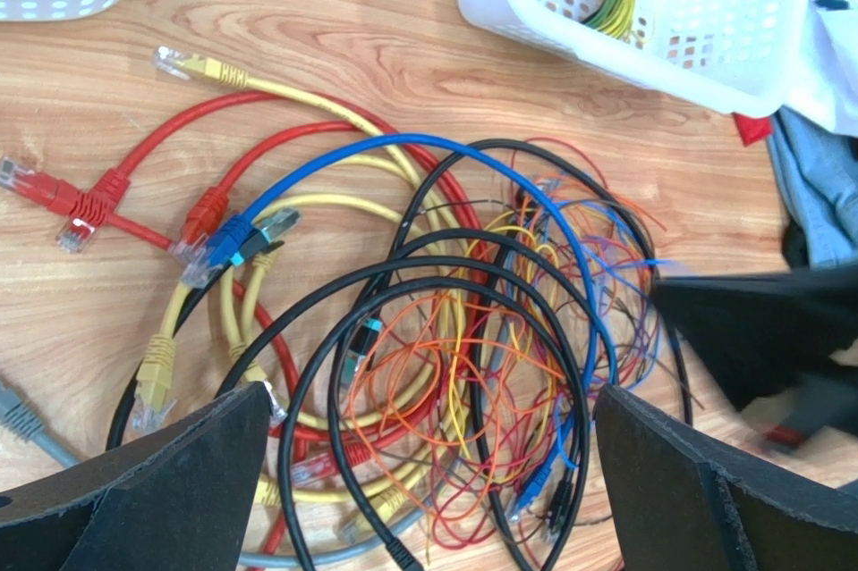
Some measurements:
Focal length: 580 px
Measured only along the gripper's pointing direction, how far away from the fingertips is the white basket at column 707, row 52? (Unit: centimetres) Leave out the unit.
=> 37.2
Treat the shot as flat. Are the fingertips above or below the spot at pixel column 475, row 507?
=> above
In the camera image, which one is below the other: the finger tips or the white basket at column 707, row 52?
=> the finger tips
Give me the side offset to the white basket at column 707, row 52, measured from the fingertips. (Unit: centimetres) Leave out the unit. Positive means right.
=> +20.9
